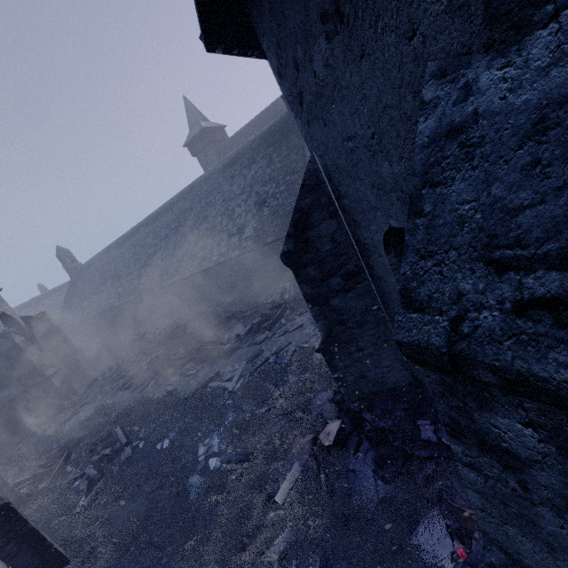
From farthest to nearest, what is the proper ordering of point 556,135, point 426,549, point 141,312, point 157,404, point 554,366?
point 141,312, point 157,404, point 426,549, point 556,135, point 554,366

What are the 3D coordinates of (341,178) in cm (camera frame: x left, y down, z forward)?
(-76, -139, 377)

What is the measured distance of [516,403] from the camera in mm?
1171

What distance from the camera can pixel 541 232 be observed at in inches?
39.7

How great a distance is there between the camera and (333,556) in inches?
162

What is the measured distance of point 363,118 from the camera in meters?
2.57

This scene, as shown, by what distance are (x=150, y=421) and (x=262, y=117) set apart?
3168 cm

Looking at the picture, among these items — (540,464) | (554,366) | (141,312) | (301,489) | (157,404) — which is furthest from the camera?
(141,312)

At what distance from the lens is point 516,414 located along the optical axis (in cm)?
120

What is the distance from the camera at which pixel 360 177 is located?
322 centimetres

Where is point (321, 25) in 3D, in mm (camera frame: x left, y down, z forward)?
(-323, -2217, 2434)

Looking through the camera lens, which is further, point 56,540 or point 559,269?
point 56,540

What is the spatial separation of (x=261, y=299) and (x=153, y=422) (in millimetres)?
8359

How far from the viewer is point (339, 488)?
474 centimetres

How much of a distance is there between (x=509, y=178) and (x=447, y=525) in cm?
474

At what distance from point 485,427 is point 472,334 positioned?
1.99ft

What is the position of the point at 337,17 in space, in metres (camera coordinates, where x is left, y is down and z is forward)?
(-0.41, -2.06, 2.19)

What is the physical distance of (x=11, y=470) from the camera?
1164 cm

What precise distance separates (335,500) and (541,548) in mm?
3750

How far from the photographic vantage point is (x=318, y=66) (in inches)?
112

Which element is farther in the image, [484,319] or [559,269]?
[484,319]

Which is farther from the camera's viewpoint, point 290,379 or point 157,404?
point 157,404

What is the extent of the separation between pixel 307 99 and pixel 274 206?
13145mm
